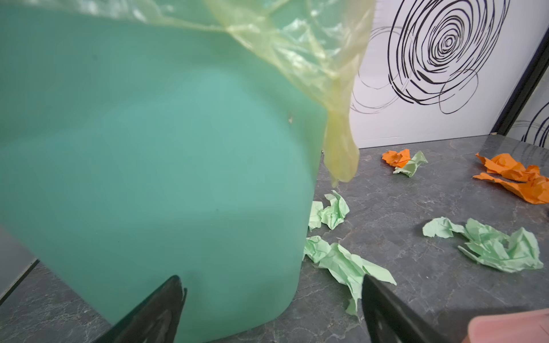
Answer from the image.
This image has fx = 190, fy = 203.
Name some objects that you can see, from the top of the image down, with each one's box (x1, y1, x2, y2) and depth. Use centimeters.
1. green trash bin: [0, 5, 360, 342]; 7.4 cm
2. crumpled orange paper: [382, 149, 411, 168]; 42.9 cm
3. crumpled green paper: [393, 151, 428, 177]; 41.3 cm
4. crumpled green paper: [319, 190, 350, 230]; 30.7 cm
5. crumpled green paper: [423, 217, 464, 238]; 28.7 cm
6. crumpled green paper: [305, 236, 397, 316]; 22.8 cm

